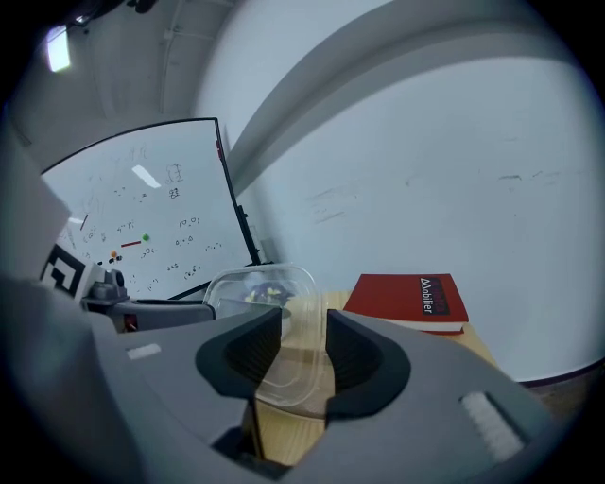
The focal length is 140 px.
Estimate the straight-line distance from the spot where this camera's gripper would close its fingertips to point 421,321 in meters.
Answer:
0.243

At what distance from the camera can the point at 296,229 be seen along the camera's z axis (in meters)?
0.736

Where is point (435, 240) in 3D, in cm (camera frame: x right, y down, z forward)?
(37.6, 0.6, 32.9)

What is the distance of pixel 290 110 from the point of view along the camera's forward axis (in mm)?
491

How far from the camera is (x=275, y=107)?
451 millimetres

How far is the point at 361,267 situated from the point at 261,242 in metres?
0.766

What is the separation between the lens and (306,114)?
47.2 cm

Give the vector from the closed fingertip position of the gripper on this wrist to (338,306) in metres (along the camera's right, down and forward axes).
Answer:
(0.097, 0.131, 0.250)

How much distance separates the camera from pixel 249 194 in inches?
38.11

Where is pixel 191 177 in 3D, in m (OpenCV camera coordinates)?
(-0.537, -0.289, 0.534)

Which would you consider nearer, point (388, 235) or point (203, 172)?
point (388, 235)

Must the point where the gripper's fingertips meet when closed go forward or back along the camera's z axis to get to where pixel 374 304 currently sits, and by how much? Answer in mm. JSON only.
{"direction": "forward", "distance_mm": 162}

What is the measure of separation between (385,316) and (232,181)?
1333 millimetres

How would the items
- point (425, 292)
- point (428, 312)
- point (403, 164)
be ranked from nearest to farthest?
point (428, 312)
point (425, 292)
point (403, 164)

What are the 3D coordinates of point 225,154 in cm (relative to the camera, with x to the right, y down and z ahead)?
(-48.2, -50.6, 71.9)

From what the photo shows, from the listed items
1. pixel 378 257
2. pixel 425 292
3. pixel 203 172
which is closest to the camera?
pixel 425 292

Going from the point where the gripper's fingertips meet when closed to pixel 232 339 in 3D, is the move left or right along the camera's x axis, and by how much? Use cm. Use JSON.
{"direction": "left", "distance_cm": 2.8}

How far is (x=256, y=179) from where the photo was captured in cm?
84.5

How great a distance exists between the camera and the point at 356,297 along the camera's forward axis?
0.312m

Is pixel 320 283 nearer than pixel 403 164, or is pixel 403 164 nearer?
pixel 403 164

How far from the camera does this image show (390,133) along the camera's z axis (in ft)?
1.055

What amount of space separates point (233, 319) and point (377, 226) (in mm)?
477

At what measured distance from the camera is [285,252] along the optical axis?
0.878m

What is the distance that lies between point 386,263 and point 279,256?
0.664 meters

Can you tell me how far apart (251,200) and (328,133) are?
708 millimetres

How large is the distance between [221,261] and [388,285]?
0.674 m

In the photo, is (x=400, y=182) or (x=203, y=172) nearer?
(x=400, y=182)
